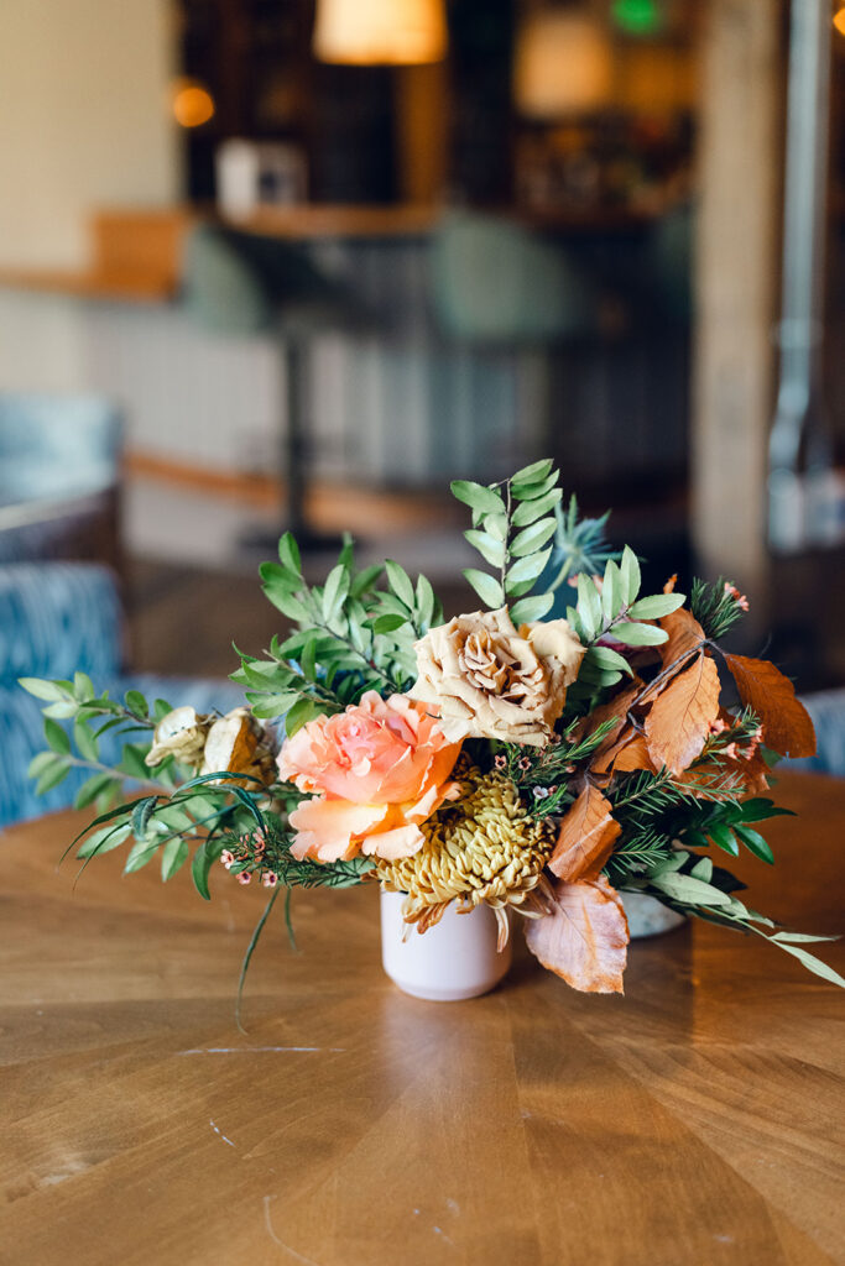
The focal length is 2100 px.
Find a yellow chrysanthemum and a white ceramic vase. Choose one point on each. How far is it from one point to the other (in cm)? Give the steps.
Yellow chrysanthemum: at (473, 853), depth ≈ 108.8 cm
White ceramic vase: at (442, 953), depth ≈ 117.1 cm
Offset across the image ≈ 6.6 cm
Depth offset = 117.1 - 108.8 = 8.3 cm
Straight-line distance = √(offset across the image² + depth offset²) = √(6.6² + 8.3²) = 10.6 cm
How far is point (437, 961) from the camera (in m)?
1.173
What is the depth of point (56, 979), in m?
1.224
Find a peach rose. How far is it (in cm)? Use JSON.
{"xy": [368, 779], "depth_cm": 106.0}
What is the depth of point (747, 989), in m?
1.197
